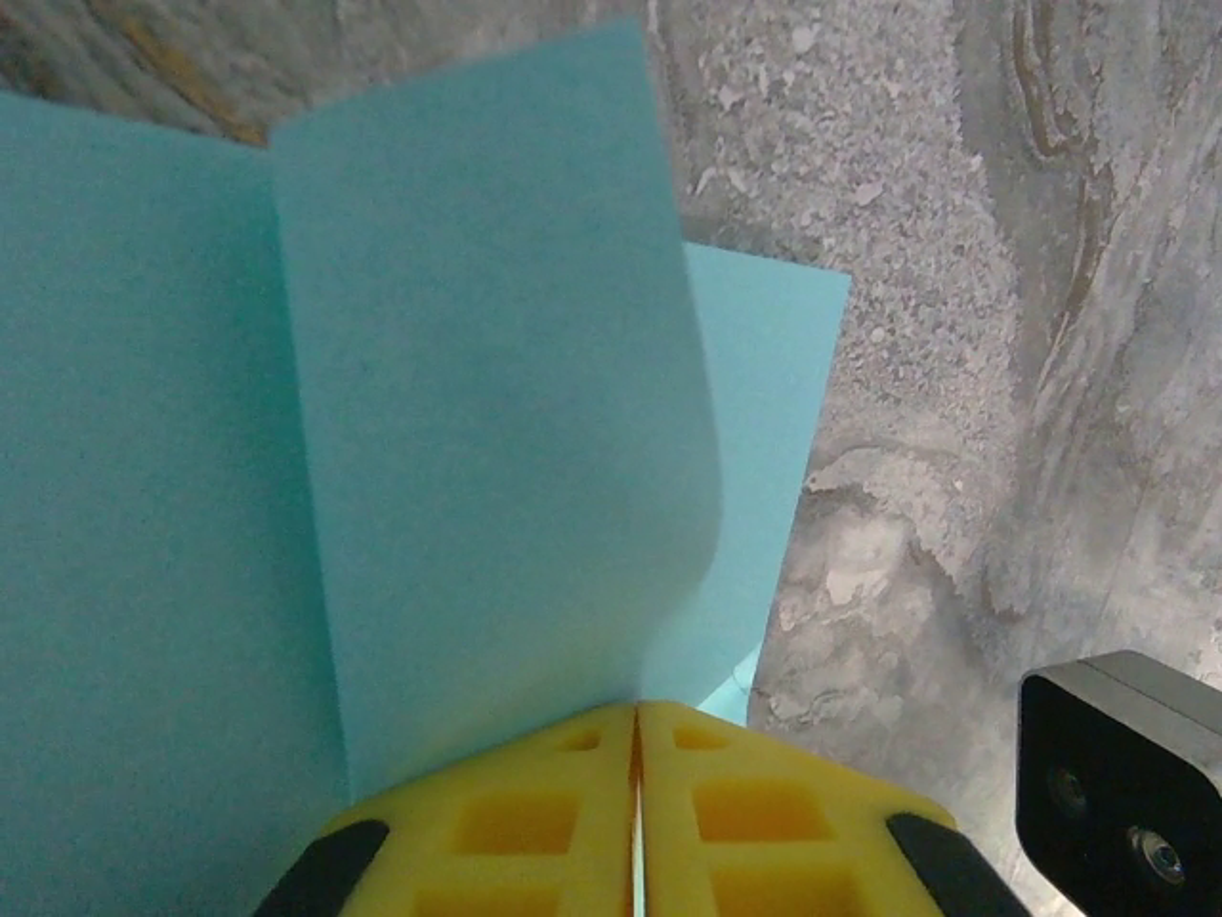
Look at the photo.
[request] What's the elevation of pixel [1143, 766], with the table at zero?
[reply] about 4.1 centimeters
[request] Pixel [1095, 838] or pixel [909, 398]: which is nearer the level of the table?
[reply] pixel [909, 398]
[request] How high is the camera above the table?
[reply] about 5.8 centimeters
